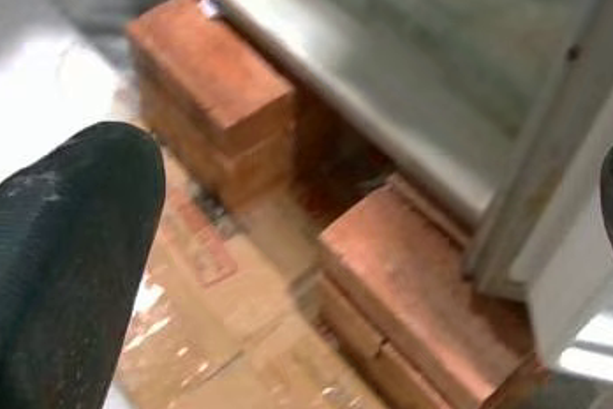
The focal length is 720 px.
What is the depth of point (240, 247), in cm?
87.3
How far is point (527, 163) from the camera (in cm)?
47.9
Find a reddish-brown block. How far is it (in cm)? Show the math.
Location: (390, 258)
Edge pixels: (346, 215), (508, 377)
Apparent span = sqrt((508 - 346)^2 + (377 - 215)^2) = 229 px
True span: about 20.4 cm
Depth = focal length * true span / apparent span = 720 * 20.4 / 229 = 64.1 cm
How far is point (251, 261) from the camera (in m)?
0.86
